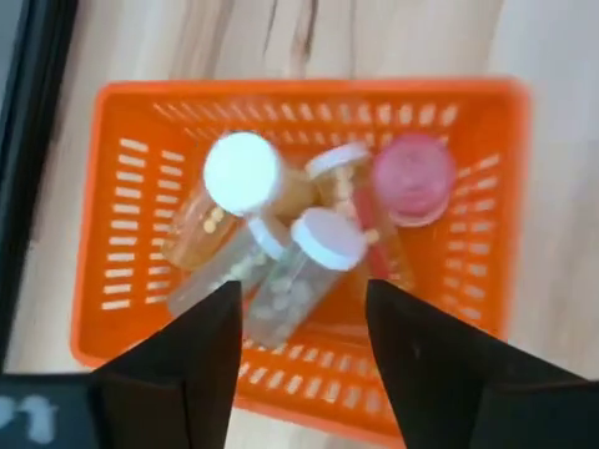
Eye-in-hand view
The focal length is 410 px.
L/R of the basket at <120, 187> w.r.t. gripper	left
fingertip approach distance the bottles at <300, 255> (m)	0.030
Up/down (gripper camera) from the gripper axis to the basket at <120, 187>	up
